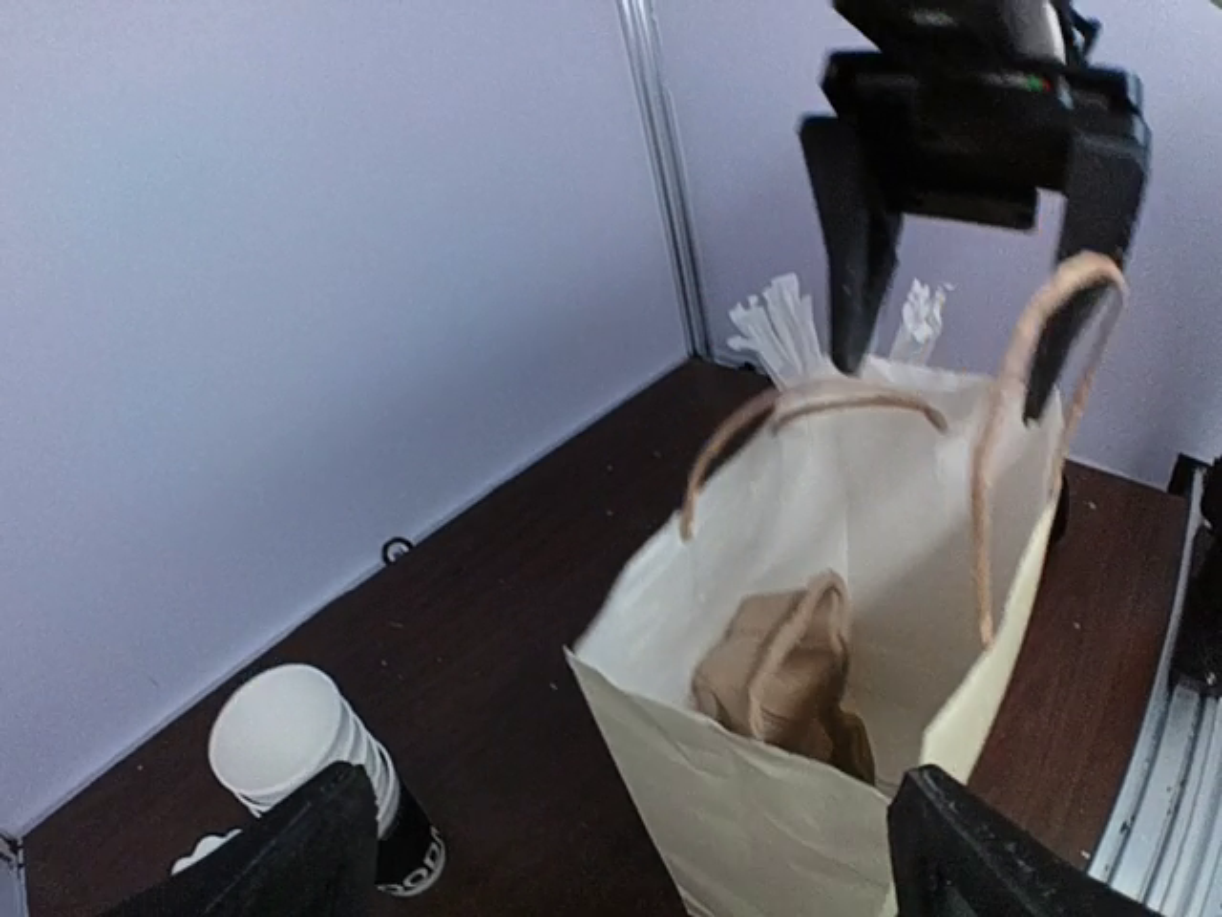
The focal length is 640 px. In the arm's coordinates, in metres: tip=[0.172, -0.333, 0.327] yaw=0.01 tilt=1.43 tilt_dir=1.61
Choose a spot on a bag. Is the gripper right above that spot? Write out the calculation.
Bag: at (902, 478)
Spot straight below the gripper: below the picture
Offset right in the picture: about 0.115 m
Offset up in the picture: about 0.196 m
Picture right, in the arm's axes = (cos(yaw), sin(yaw)) = (cos(0.01), sin(0.01)) = (1.000, 0.010)
Picture up, in the arm's axes = (-sin(yaw), cos(yaw)) = (-0.010, 1.000)
Move = offset right * picture right + offset up * picture up = 0.115 * (1.000, 0.010) + 0.196 * (-0.010, 1.000) = (0.113, 0.197) m
Target = tip + move = (0.172, -0.333) + (0.113, 0.197) = (0.285, -0.136) m
Distance to move = sqrt(0.113^2 + 0.197^2) = 0.227 m
Lined up (within 0.02 m)? 0.227 >= 0.02, so no
